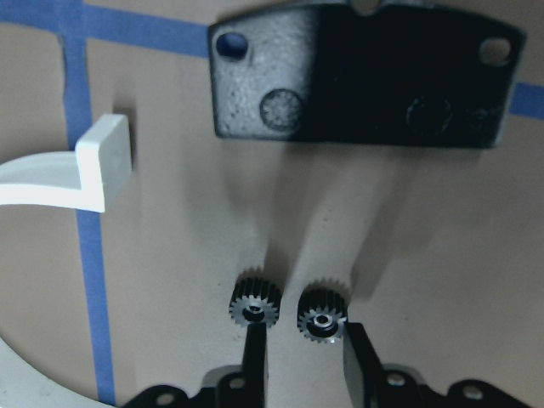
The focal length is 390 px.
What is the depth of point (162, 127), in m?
0.140
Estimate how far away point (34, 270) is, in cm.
18.0
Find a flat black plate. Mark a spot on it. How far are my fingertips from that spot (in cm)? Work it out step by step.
Where the fingertips would meet: at (304, 346), depth ≈ 16.0 cm
Flat black plate: at (366, 81), depth ≈ 11.6 cm
Ahead = object depth - fingertip depth = 11.6 - 16.0 = -4.4 cm
Right of the fingertips ≈ 1.5 cm
Down from the fingertips ≈ -9.4 cm
Total distance = √(ahead² + right² + down²) = √((-4.4)² + 1.5² + (-9.4)²) = 10.5 cm
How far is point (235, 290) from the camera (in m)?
0.169
